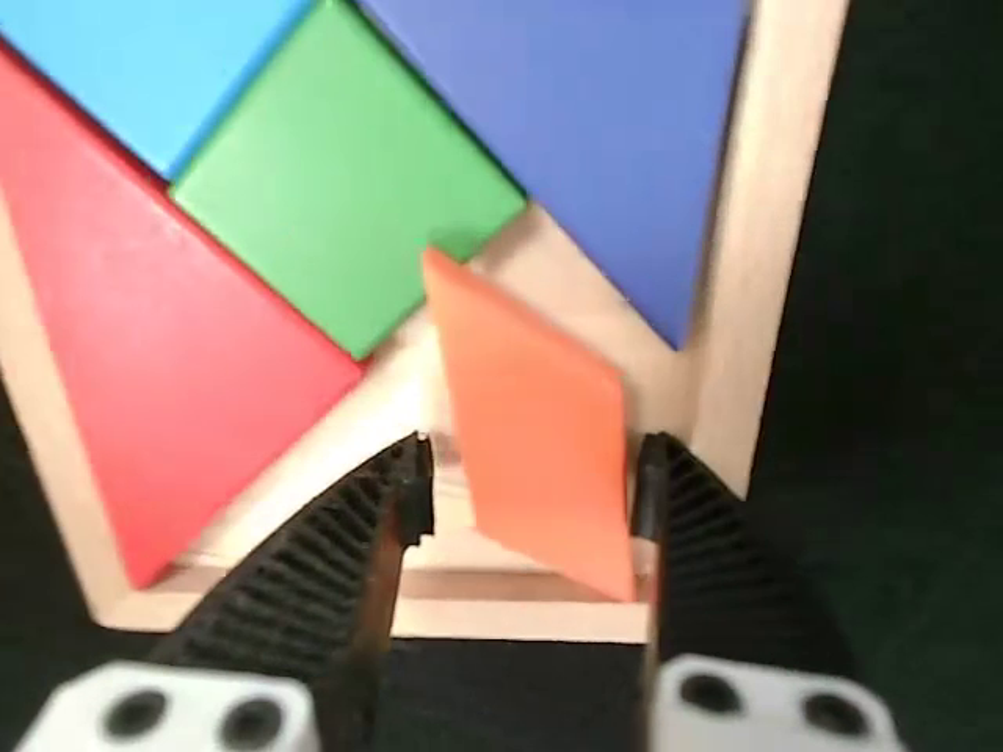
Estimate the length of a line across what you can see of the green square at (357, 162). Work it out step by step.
True size: about 3.7 cm
Opposite edges: (247, 265), (430, 96)
Apparent size = sqrt((430 - 247)^2 + (265 - 96)^2) = 249 px
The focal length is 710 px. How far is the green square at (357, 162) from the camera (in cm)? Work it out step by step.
Distance from the camera = focal length * true size / apparent size = 710 * 3.7 / 249 = 10.6 cm
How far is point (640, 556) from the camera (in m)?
0.135
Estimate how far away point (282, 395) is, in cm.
11.7
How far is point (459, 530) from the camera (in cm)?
13.7
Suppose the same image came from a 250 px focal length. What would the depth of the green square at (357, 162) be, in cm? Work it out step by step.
Distance from the camera = focal length * true size / apparent size = 250 * 3.7 / 249 = 3.7 cm
